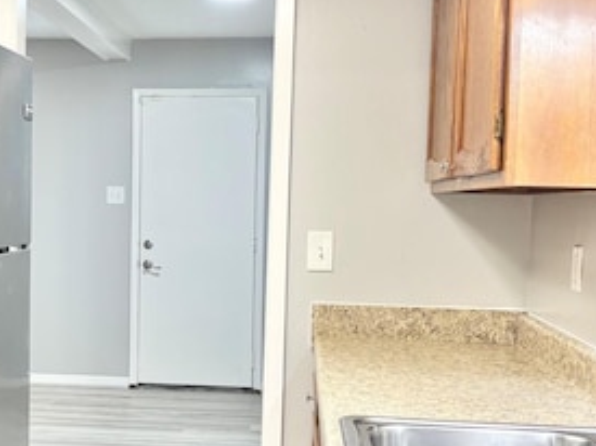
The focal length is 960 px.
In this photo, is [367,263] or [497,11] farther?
[367,263]

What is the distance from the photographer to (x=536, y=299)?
299 centimetres

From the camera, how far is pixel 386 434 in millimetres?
1843

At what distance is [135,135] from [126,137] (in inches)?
2.6

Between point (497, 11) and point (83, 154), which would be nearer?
point (497, 11)

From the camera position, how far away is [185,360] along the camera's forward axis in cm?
639

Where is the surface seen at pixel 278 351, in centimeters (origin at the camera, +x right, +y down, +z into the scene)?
(-7, 41, 310)

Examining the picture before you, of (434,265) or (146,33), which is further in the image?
(146,33)

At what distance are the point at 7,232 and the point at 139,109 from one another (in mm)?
3863

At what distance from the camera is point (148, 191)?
6.36 metres

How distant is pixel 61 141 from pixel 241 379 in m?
2.01

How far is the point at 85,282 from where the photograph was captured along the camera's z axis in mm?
6359

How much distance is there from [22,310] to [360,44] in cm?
135

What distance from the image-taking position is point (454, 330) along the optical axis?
3097mm

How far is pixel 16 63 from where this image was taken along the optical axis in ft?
8.73

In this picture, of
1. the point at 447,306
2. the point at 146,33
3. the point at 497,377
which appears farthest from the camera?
the point at 146,33

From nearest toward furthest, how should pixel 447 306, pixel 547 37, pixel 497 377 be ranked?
pixel 547 37 < pixel 497 377 < pixel 447 306

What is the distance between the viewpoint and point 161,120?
6.36m

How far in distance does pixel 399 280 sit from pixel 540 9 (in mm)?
1352

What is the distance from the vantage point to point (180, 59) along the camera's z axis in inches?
251

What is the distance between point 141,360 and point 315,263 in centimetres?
353

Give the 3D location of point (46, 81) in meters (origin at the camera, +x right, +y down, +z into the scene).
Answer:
(-1.70, -0.96, 6.33)

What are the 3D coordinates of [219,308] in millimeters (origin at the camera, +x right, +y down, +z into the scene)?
(-527, 573, 6391)
